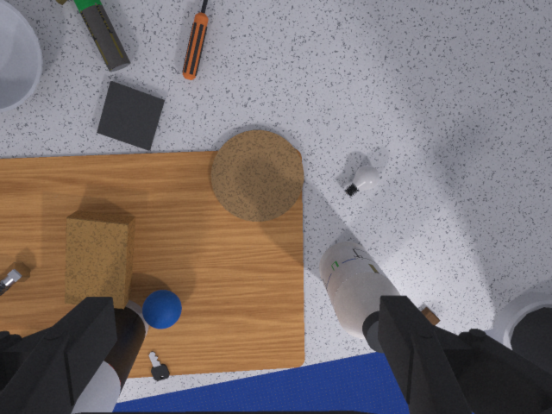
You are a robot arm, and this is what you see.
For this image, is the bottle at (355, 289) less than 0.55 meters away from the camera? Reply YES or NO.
YES

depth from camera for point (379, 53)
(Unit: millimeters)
408 millimeters

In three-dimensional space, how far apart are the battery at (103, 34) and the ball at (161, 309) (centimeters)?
26.2 centimeters

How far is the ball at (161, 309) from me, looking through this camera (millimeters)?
416 millimeters

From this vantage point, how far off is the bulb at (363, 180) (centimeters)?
41.5 centimeters

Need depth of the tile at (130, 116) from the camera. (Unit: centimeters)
40.1 centimeters

